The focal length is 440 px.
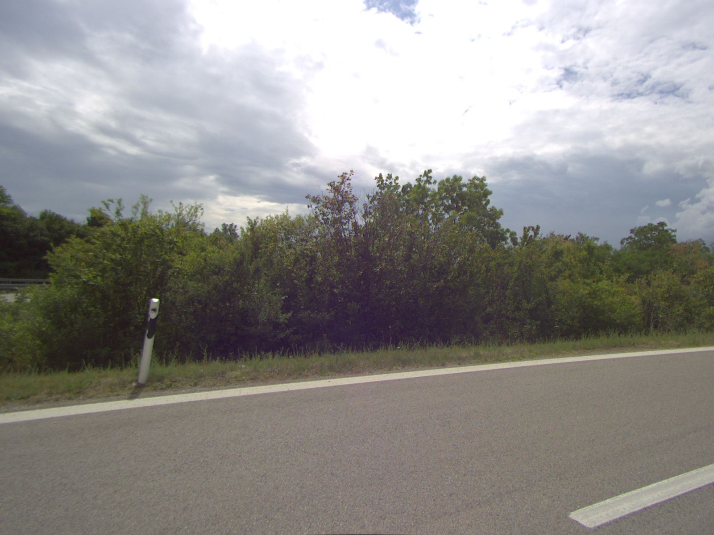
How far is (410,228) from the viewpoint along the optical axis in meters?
14.4

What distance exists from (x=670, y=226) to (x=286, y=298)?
7697 cm

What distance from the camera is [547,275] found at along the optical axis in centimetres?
2149

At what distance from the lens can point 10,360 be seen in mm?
10668

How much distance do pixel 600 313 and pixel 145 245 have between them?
15.5 metres

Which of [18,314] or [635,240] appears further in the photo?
[635,240]

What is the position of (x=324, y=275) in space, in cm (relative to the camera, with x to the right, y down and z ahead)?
(-89, 21, 1197)

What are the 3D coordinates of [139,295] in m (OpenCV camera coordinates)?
(-6.61, 0.83, 13.43)

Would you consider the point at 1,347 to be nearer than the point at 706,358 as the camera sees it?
No

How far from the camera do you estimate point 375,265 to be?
42.0ft

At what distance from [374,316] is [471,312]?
12.9 feet

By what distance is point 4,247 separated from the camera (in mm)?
51172

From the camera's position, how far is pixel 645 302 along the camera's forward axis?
1949 cm

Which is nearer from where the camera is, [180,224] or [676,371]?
[676,371]

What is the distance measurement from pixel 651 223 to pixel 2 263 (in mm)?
87324

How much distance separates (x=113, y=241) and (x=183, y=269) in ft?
6.92

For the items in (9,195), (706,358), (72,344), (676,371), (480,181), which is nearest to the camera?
(676,371)

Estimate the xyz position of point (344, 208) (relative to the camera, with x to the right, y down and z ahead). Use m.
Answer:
(-0.38, -1.69, 13.14)

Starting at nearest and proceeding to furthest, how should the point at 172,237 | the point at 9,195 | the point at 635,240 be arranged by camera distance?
the point at 172,237 < the point at 9,195 < the point at 635,240

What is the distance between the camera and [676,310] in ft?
60.2

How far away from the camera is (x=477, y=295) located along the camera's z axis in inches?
566

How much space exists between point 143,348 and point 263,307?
3.16 metres

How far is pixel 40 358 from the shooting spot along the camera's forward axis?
1041 cm
